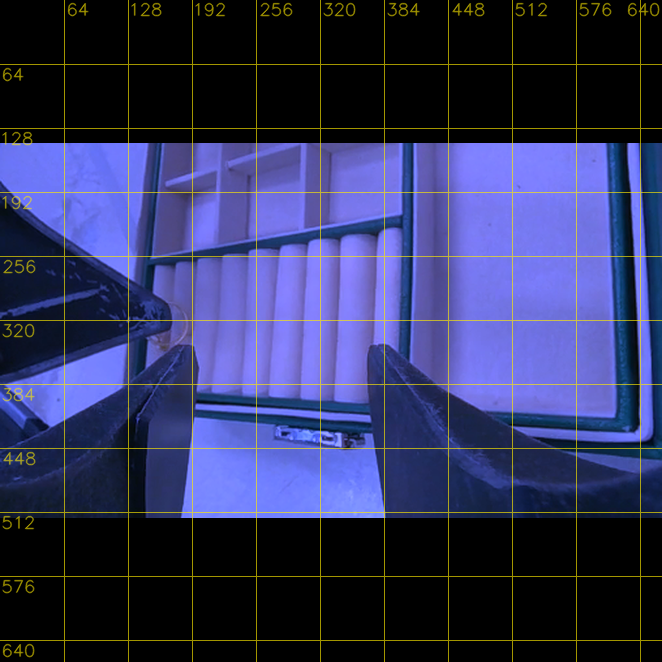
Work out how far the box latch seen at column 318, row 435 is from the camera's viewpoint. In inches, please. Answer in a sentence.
The box latch seen at column 318, row 435 is at a depth of 8.3 inches.
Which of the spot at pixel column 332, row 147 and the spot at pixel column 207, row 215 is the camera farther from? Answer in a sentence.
As for the spot at pixel column 332, row 147 and the spot at pixel column 207, row 215, the farther away is the spot at pixel column 207, row 215.
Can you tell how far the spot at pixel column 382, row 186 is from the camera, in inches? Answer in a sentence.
The camera depth at the spot at pixel column 382, row 186 is 8.9 inches.
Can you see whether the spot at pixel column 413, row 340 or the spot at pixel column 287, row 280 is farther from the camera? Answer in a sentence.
Between the spot at pixel column 413, row 340 and the spot at pixel column 287, row 280, the more distant from the lens is the spot at pixel column 287, row 280.
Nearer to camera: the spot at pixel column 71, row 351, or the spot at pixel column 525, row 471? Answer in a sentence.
Between the spot at pixel column 71, row 351 and the spot at pixel column 525, row 471, the lens is nearest to the spot at pixel column 525, row 471.
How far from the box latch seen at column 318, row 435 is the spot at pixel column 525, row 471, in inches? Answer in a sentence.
As the crow flies, the spot at pixel column 525, row 471 to the box latch seen at column 318, row 435 is 5.7 inches.
